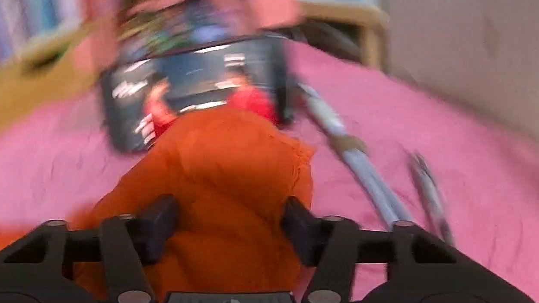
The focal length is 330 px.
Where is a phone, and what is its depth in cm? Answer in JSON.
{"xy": [145, 96], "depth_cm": 25.5}
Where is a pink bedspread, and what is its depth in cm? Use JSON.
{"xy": [503, 185], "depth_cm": 15.2}
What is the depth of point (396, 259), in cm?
6.7
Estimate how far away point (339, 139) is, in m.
0.220
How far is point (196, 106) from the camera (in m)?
0.252
